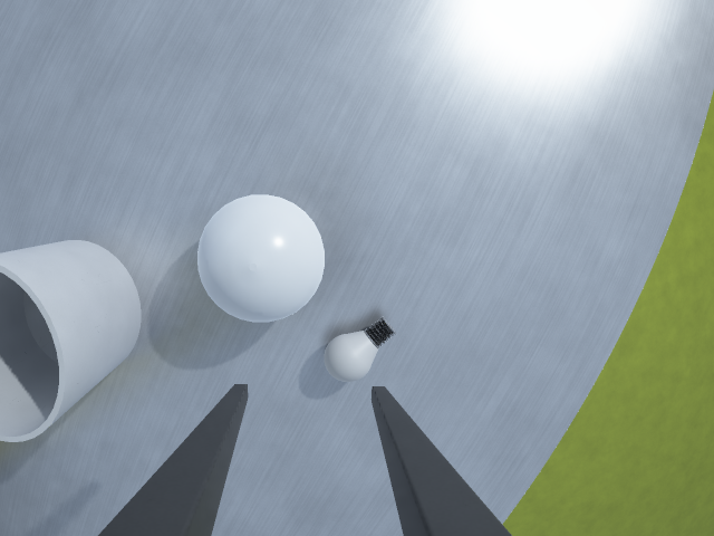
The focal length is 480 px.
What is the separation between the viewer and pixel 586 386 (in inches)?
12.36

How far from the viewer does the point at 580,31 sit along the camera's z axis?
0.279 metres

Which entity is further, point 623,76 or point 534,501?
point 534,501

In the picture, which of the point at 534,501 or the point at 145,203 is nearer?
the point at 145,203

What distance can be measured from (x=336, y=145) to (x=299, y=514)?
247 millimetres

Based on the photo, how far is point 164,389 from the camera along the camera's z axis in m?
0.287

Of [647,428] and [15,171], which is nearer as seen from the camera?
[15,171]

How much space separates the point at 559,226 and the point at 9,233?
1.193ft

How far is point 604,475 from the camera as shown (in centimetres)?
130.1

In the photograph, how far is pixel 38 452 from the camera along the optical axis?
286mm

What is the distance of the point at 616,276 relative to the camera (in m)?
0.305

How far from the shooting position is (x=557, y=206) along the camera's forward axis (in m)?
0.294

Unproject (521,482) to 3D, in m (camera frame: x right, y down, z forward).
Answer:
(0.124, 0.157, 0.320)

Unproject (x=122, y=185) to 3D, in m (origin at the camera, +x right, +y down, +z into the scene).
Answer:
(-0.142, -0.050, 0.268)

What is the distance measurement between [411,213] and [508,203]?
63 mm

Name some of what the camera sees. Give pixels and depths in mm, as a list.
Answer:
- bulb (356, 351): 268 mm
- ball (260, 258): 216 mm
- mug (13, 342): 248 mm

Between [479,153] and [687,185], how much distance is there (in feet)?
4.262

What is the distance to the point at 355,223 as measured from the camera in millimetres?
284
